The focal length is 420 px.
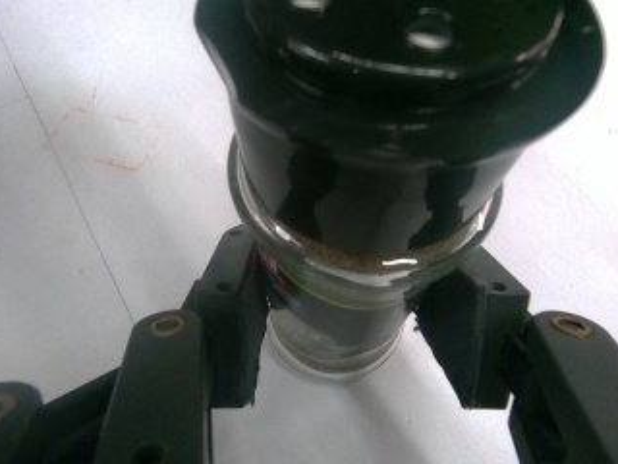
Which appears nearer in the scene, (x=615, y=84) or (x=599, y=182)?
(x=599, y=182)

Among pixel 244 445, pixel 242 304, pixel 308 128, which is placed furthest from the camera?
pixel 244 445

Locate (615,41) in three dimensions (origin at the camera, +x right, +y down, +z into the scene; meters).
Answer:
(0.146, -0.091, 0.200)

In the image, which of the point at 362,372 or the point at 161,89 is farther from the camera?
the point at 161,89

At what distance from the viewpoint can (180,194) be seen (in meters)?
0.155

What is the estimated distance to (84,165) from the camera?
0.161 meters

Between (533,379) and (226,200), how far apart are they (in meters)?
0.116

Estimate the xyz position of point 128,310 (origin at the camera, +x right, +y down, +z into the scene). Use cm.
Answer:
(-5.8, 2.5, 13.3)

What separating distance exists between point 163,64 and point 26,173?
0.075m

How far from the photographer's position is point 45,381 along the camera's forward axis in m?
0.122

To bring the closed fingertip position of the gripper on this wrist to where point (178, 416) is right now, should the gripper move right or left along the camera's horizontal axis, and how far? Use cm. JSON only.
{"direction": "left", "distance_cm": 2.1}

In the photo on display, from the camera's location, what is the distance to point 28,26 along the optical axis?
0.202 m

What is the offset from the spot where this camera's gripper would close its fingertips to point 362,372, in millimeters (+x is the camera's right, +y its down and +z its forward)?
(7, 33, 5)

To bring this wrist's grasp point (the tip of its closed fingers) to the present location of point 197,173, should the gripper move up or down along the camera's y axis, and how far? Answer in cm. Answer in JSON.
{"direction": "up", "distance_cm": 2.9}

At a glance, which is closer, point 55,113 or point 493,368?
point 493,368

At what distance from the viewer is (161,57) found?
0.192 meters

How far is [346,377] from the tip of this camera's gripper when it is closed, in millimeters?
36

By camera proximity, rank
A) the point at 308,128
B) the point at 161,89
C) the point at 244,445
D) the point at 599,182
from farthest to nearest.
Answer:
1. the point at 161,89
2. the point at 599,182
3. the point at 244,445
4. the point at 308,128

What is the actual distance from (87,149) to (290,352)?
0.119 m

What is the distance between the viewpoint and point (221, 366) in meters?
0.066

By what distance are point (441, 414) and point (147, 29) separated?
0.206 meters

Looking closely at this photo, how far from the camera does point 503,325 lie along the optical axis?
0.234 feet

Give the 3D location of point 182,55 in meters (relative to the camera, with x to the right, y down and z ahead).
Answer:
(-0.059, -0.082, 0.193)

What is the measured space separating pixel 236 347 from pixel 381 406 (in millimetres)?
71

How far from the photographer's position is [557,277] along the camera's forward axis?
0.140 metres

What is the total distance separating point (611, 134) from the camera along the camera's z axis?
0.171 metres
